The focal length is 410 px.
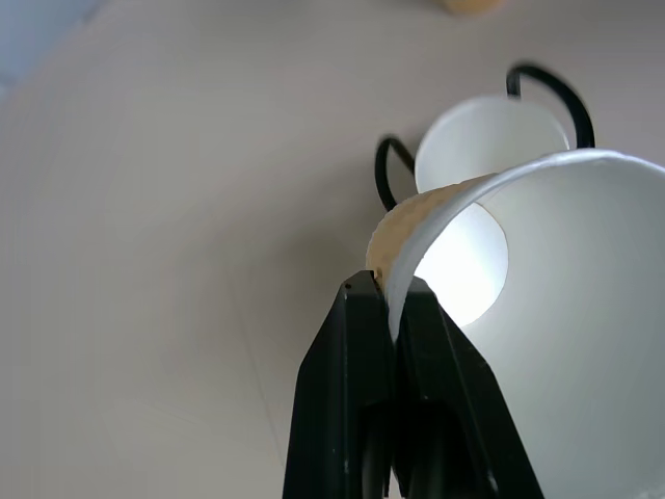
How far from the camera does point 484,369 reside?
0.210ft

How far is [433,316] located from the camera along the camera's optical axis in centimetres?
7.0

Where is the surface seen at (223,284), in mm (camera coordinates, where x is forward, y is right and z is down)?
(366, -97, 29)

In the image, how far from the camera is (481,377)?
6.3 centimetres

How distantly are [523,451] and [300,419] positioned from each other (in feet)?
0.10

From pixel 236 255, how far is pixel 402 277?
30.9 centimetres

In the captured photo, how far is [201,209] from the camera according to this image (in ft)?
1.29

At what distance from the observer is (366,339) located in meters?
0.07

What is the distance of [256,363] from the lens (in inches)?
13.30

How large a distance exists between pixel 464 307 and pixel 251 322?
0.23 metres

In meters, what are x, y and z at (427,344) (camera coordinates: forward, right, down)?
(0.066, 0.015, 0.015)

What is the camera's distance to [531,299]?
0.475ft

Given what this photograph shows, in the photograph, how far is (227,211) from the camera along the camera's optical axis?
14.94 inches

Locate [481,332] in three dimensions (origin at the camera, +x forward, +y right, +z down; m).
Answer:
(0.154, 0.056, 0.031)

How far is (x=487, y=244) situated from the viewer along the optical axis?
15.6 cm
